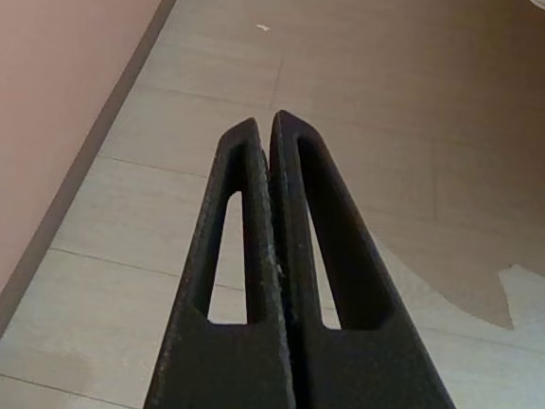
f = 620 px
Compute the depth of point x=532, y=162 in camera coordinates. I need it in centimeters.
Answer: Around 109.1 cm.
Compute the depth of point x=402, y=179 in camera coordinates. I need it in centimeters.
Answer: Around 102.9 cm.
Compute the depth of point x=430, y=145 in camera coordinates. I need it in centimeters.
Answer: Around 109.4 cm.
Compute the depth of point x=511, y=291 in camera coordinates. I need it in centimeters.
Answer: Around 90.9 cm.
Compute the depth of point x=245, y=13 in camera coordinates. I need it in centimeters.
Answer: Around 130.3 cm.
Compute the depth of point x=61, y=196 in camera coordinates. I need it in centimeters.
Answer: Around 87.9 cm.
Checking: how far is point x=146, y=107 from my camera right now in centimeters?
Answer: Around 107.0 cm.
